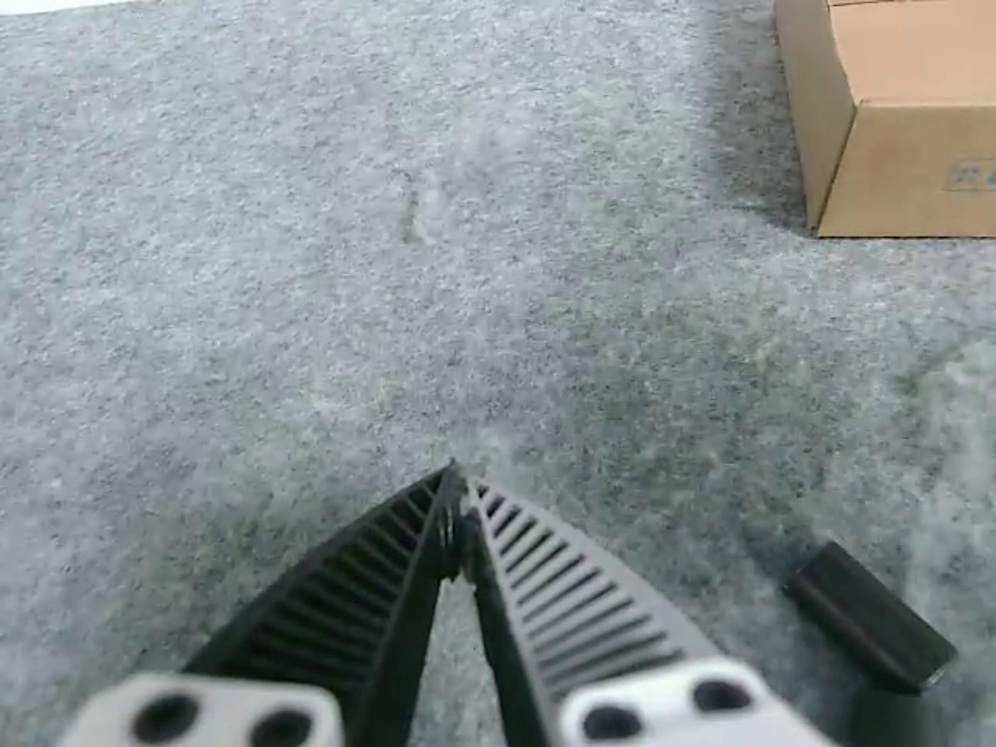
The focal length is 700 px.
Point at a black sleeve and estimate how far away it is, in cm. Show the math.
Pixel: (870, 615)
Opposite edges: (843, 647), (894, 592)
Apparent size = sqrt((894 - 843)^2 + (647 - 592)^2) = 75 px
Actual size: about 1.7 cm
Depth = focal length * actual size / apparent size = 700 * 1.7 / 75 = 15.9 cm
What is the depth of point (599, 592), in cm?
9.5
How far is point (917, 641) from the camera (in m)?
0.15
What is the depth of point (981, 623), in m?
0.16
